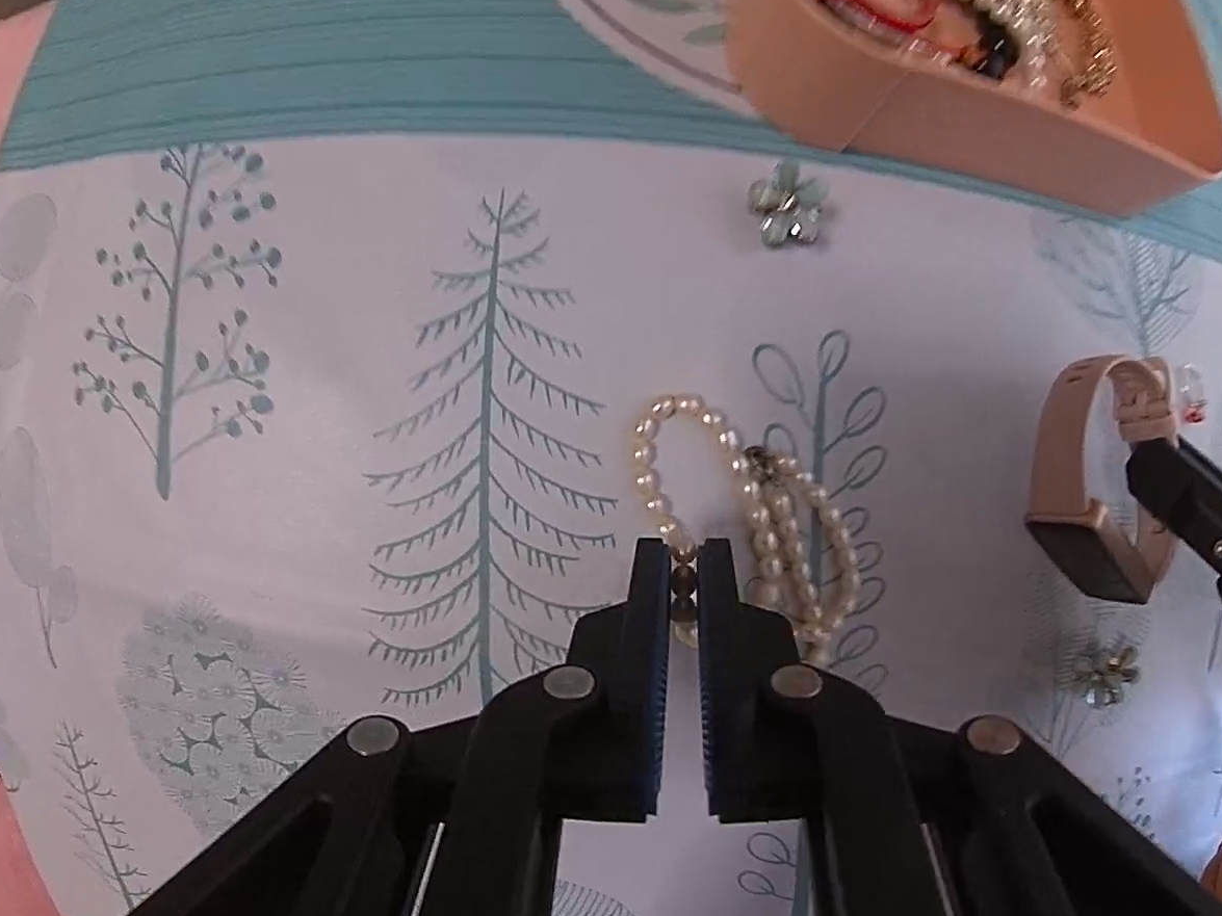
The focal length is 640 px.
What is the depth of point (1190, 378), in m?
0.186
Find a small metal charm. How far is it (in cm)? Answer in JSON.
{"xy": [785, 200], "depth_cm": 15.9}
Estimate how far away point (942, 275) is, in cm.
17.3
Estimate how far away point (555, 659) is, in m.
0.144
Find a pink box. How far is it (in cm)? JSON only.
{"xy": [1132, 148], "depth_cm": 14.0}
